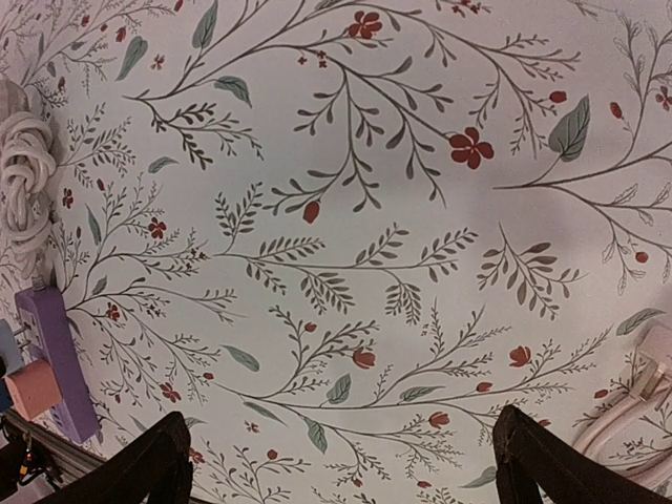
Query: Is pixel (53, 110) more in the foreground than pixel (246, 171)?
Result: No.
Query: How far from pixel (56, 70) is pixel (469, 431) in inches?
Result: Approx. 15.5 in.
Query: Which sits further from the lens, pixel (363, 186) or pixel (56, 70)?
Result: Pixel (56, 70).
